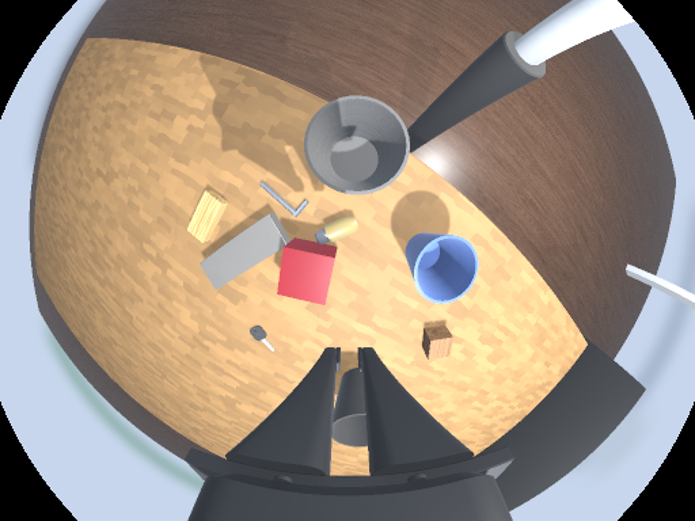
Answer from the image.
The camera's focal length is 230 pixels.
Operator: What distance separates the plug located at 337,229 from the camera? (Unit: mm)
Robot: Its depth is about 251 mm.
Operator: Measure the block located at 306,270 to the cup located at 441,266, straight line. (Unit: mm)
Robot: Around 158 mm.
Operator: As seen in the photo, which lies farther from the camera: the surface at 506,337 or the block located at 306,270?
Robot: The surface at 506,337 is more distant.
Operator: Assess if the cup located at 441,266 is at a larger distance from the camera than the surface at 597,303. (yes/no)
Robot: No
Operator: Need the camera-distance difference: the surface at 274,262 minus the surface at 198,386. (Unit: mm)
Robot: That's about -69 mm.
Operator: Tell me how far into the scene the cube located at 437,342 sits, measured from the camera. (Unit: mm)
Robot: 278 mm from the camera.
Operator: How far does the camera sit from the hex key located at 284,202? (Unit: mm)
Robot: Maybe 258 mm.
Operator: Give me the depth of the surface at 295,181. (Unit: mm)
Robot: That's 257 mm.
